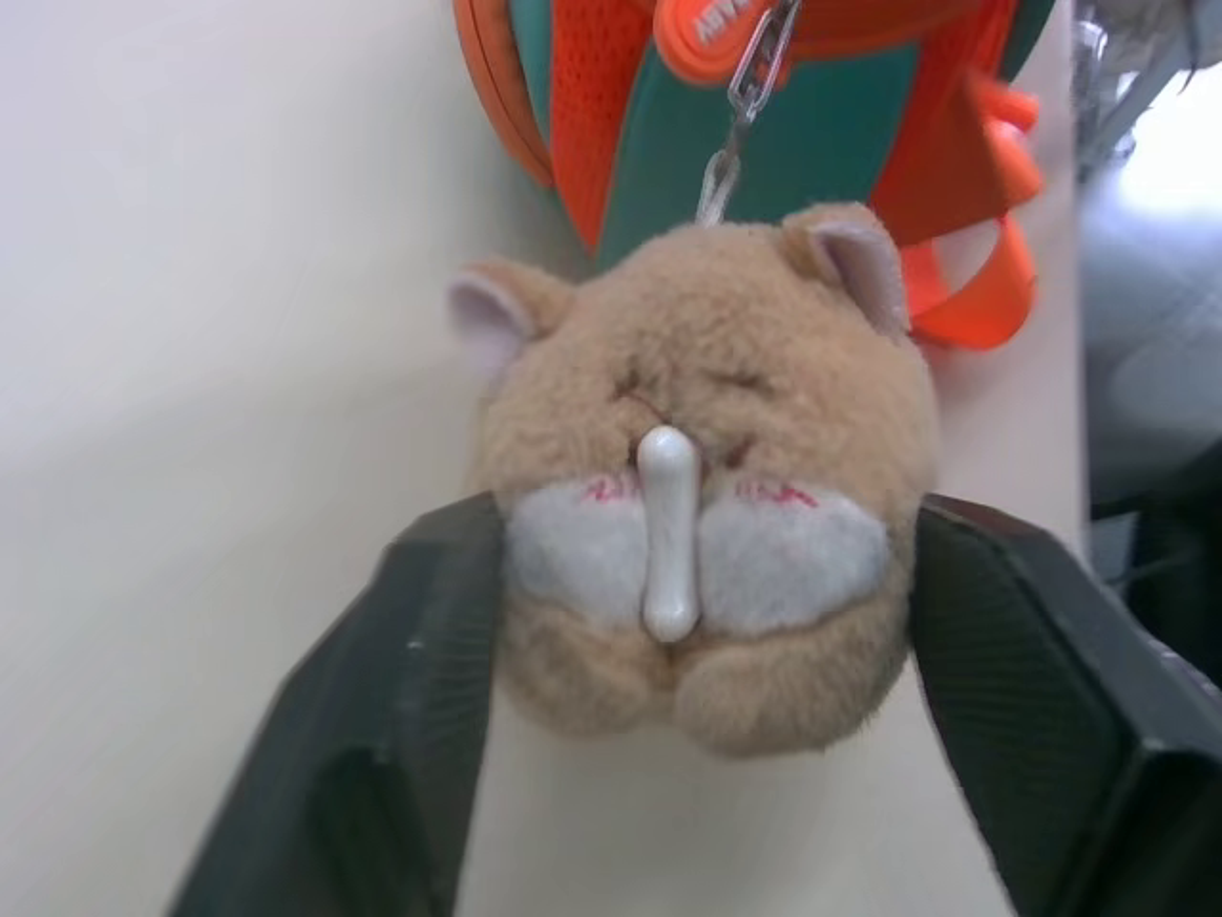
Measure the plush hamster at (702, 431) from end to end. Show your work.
Real span ≈ 7.0 cm
Edge pixels: (675, 229), (746, 756)
Span in the image = sqrt((746 - 675)^2 + (756 - 229)^2) = 532 px
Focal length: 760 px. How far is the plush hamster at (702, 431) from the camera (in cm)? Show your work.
Depth = focal length * real span / span in the image = 760 * 7.0 / 532 = 10.0 cm
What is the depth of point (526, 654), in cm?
9.6
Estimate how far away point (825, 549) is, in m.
0.085
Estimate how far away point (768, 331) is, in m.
0.093
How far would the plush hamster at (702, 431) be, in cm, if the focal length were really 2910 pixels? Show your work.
Depth = focal length * real span / span in the image = 2910 * 7.0 / 532 = 38.3 cm
